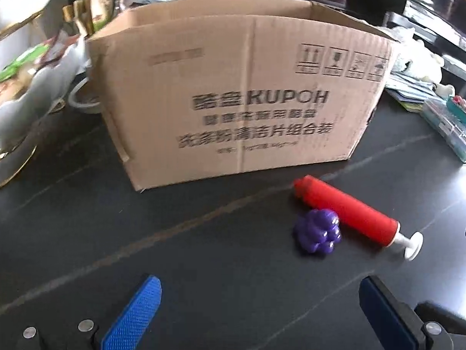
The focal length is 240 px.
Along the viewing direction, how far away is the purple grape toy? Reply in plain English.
About 177 mm from the camera.
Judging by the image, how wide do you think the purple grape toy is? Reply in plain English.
37 mm or so.
